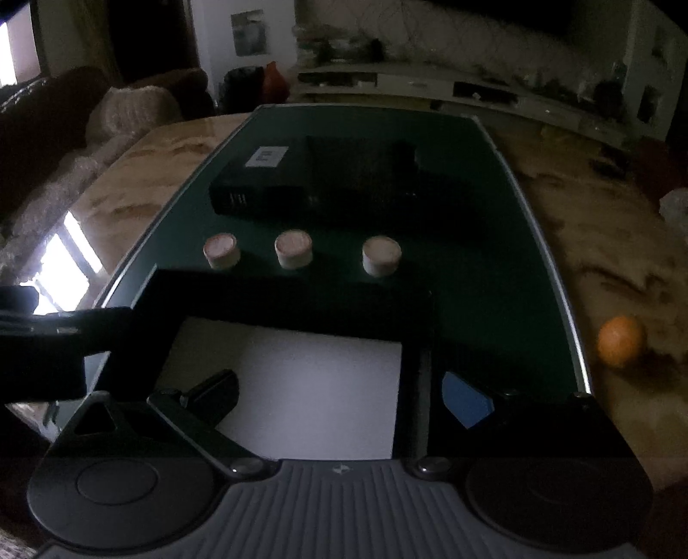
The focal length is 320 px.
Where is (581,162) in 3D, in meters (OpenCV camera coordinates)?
(0.599, -0.333, 0.584)

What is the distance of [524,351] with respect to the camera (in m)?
0.27

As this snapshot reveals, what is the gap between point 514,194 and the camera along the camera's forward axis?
44.0 cm

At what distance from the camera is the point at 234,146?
562 millimetres

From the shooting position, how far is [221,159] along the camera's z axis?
529 millimetres

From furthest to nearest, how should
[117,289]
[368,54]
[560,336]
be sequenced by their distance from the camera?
[368,54] → [117,289] → [560,336]

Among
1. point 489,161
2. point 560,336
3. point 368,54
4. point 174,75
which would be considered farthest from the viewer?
point 368,54

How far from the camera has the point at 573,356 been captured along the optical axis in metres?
0.26

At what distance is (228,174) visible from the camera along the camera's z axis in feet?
1.30

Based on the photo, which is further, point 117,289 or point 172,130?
point 172,130

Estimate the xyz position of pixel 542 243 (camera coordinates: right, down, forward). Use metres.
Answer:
(0.267, -0.069, 0.361)

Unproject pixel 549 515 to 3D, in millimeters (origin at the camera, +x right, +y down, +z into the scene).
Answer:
(33, 35, 33)

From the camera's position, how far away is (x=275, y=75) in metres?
1.66

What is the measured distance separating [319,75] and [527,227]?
5.859ft

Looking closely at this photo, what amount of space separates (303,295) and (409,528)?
23.6 cm

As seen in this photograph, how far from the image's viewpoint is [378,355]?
0.901ft

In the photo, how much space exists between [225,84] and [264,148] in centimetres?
173.9

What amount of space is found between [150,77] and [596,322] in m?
1.95

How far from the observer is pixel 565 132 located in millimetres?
1494

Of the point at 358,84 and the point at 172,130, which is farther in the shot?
the point at 358,84

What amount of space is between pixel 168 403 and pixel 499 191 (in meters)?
0.51

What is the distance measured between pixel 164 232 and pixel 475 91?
1883 millimetres

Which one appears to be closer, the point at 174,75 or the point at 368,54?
the point at 174,75
